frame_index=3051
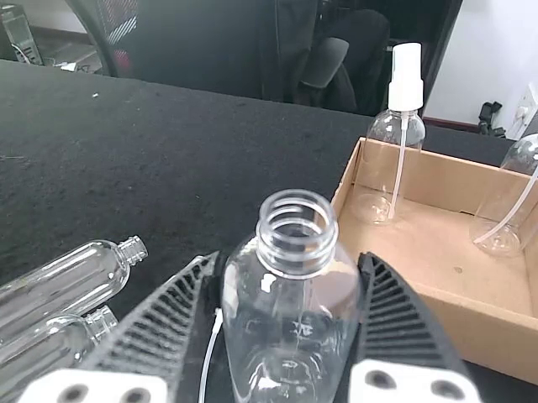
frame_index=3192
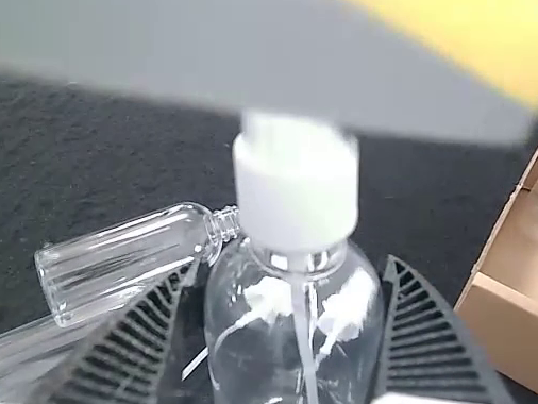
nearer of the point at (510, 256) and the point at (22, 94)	The point at (510, 256)
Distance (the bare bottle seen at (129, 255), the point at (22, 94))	8 inches
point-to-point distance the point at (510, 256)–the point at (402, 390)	9 inches
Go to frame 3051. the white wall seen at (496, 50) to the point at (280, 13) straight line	36 inches
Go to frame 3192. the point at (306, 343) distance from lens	4 inches
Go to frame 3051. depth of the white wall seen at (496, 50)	48 inches
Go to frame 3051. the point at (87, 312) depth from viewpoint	10 inches
